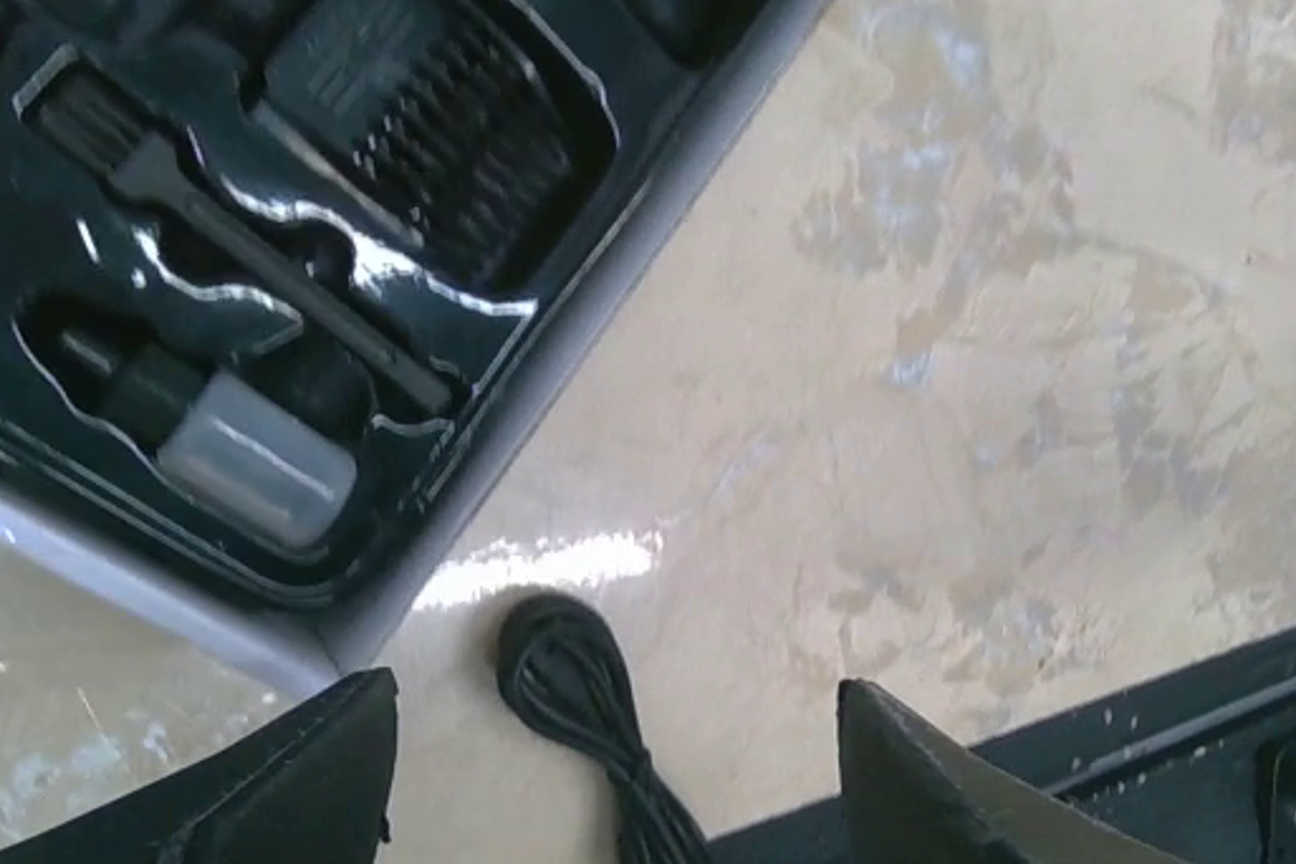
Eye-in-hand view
<question>How wide is the small bottle seen at (223, 440) from the gripper's point of view? Tell me briefly.</question>
<answer>Side to side, the width of the small bottle seen at (223, 440) is about 0.021 m.</answer>
